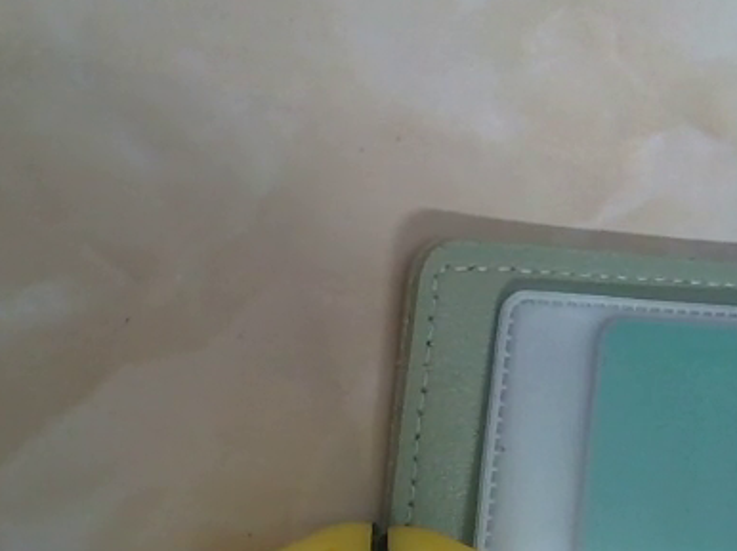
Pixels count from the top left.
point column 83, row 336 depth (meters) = 0.08
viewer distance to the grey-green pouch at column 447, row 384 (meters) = 0.09
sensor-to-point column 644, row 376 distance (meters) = 0.10
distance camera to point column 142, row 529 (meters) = 0.09
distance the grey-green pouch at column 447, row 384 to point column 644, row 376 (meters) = 0.03
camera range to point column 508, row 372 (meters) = 0.10
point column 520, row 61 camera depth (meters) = 0.10
